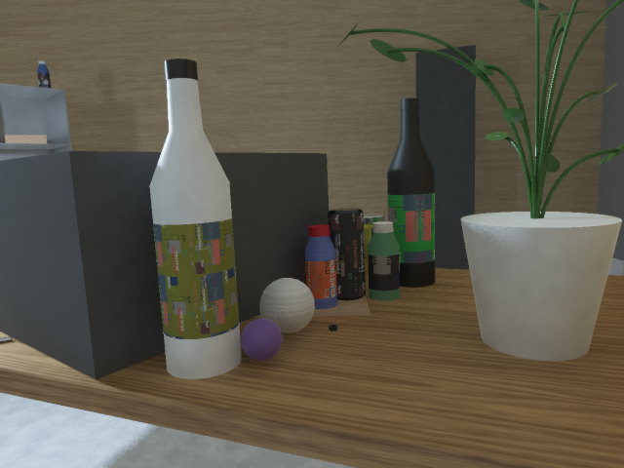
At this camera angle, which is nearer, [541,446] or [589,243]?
[541,446]

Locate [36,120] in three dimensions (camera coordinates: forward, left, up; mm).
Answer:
(2159, 1335, 551)

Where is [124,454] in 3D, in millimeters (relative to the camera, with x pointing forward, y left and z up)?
(1300, 548, -645)

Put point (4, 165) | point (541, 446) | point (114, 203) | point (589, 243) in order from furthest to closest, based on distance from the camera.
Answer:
1. point (4, 165)
2. point (114, 203)
3. point (589, 243)
4. point (541, 446)

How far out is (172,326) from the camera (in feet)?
1.401

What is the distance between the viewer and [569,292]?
1.350 feet

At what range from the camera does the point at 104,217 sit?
0.434 m

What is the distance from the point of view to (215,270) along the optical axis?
0.424 meters

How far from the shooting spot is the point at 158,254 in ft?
1.398

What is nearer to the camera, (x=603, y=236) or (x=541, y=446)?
(x=541, y=446)

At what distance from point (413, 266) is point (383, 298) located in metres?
0.094

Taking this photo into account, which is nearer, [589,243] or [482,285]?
[589,243]

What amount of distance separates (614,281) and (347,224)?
442mm

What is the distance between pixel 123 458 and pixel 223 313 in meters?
1.120

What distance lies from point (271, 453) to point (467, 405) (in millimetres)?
1065

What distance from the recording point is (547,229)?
0.398 metres

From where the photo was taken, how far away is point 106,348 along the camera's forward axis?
0.442 meters

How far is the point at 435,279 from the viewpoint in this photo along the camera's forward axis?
2.516ft

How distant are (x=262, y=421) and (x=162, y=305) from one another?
0.508 feet

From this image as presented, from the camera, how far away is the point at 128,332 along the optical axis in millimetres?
459

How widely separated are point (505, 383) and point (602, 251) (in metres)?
0.150

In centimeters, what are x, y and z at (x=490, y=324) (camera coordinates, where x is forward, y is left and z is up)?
(46.2, -18.6, -9.4)

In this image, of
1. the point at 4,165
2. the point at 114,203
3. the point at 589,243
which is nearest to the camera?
the point at 589,243
